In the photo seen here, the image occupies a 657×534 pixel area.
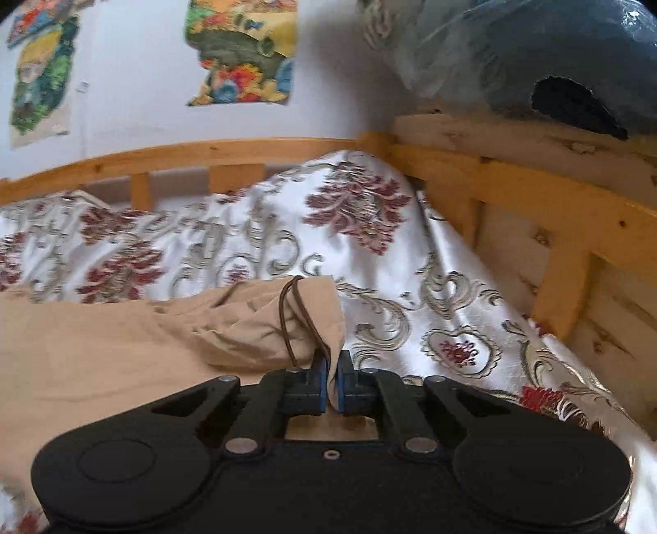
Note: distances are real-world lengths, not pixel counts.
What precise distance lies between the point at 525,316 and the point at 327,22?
2.412ft

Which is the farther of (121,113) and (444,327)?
(121,113)

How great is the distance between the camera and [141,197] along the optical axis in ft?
1.889

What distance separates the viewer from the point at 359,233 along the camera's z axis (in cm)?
41.0

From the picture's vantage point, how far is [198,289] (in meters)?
0.387

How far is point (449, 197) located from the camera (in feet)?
1.353

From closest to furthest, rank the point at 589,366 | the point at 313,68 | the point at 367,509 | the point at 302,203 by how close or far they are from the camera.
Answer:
the point at 367,509
the point at 589,366
the point at 302,203
the point at 313,68

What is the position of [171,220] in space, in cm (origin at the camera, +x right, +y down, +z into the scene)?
(-31.7, -12.3, 53.6)

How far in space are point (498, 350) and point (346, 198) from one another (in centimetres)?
31.3

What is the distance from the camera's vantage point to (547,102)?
0.639 feet

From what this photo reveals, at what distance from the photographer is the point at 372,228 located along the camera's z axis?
0.424 meters

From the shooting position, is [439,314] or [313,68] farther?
[313,68]

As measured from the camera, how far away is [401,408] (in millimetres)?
72

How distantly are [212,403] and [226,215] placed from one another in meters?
0.468

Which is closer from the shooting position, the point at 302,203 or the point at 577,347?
the point at 577,347

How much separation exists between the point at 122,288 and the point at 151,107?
47.1cm

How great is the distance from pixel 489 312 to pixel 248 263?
0.308 m

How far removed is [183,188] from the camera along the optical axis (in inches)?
24.05

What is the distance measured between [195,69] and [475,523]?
2.640ft

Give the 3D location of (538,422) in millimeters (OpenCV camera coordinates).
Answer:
(50, 34, 56)

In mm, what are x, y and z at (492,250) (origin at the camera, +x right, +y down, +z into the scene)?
(209, -42, 362)

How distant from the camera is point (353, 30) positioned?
55.3 centimetres

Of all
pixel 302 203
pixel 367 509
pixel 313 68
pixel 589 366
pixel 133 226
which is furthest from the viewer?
pixel 313 68
